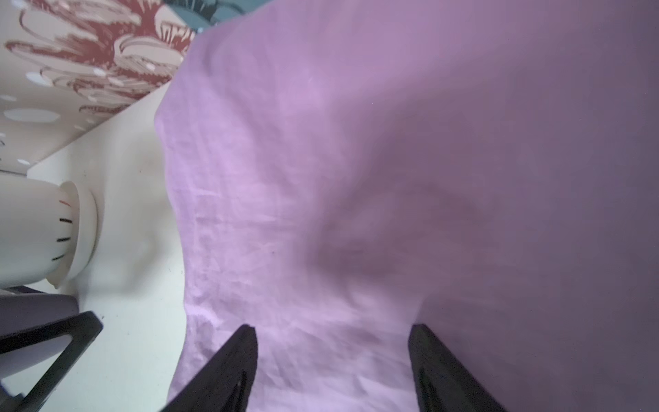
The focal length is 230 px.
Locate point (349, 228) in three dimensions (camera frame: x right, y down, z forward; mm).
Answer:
(12, 12, 129)

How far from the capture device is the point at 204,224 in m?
0.15

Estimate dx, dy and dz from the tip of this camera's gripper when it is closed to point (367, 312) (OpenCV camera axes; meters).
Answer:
(0.020, 0.002, 0.027)

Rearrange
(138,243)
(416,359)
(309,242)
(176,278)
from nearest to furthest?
(416,359)
(309,242)
(176,278)
(138,243)

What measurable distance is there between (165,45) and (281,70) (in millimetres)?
180

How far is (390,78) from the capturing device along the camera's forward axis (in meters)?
0.13

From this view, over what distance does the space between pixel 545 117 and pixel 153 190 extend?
29.2cm

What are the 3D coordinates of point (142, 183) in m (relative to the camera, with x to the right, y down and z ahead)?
(-0.189, -0.020, 0.234)

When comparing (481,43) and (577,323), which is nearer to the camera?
(577,323)

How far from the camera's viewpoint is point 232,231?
0.472 ft

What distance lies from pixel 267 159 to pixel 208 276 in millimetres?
84

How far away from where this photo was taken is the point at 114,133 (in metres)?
0.28

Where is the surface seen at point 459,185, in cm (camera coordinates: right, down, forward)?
(6.3, -0.8, 11.2)

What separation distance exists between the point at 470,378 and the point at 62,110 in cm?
47.0

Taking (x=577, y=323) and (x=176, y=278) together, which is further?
(x=176, y=278)

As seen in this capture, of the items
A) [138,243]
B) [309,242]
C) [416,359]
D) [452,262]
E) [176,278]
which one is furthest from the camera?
[138,243]

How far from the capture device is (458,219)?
4.36 inches

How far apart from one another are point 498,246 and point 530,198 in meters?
0.02

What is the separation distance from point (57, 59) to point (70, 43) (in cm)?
3.1

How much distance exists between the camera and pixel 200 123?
16.0cm

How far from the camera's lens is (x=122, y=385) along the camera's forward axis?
210mm

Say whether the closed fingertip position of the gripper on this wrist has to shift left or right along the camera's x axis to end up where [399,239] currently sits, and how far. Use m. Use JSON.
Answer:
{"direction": "right", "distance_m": 0.036}

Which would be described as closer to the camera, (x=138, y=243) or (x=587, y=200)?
(x=587, y=200)

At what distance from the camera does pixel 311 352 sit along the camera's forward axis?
130mm

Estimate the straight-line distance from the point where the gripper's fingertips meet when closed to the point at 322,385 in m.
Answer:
0.05

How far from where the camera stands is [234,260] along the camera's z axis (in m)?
0.14

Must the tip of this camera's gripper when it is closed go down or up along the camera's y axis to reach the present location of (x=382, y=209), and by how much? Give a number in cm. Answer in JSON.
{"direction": "up", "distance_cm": 4.8}
